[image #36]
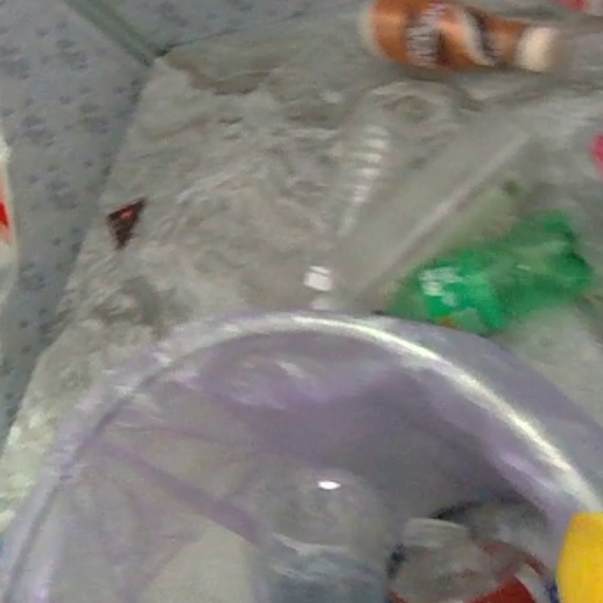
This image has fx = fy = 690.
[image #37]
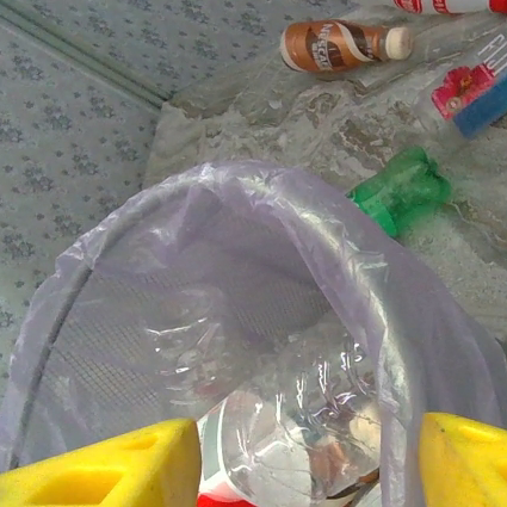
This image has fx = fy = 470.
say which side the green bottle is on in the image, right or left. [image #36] Right.
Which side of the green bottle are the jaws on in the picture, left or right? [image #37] Left.
